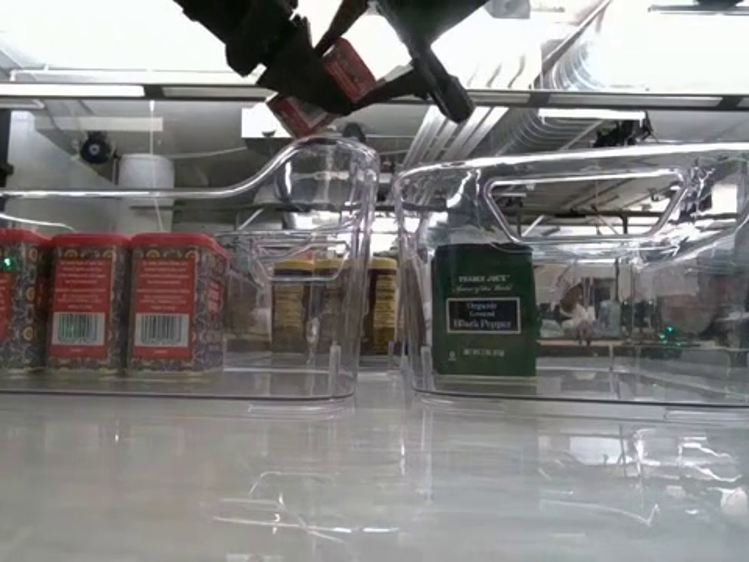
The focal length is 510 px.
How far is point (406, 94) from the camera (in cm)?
42.2
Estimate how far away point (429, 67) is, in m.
0.43
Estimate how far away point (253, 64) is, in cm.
34.0
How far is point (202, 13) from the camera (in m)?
0.39
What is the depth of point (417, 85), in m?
0.41
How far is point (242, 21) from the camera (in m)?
0.33
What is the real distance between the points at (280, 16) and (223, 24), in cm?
8.4
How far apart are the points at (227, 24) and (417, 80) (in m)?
0.16
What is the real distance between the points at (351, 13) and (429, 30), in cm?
6.2
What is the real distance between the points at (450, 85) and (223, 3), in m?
0.19
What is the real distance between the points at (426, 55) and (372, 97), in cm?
5.7
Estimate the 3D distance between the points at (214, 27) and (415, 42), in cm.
16.0
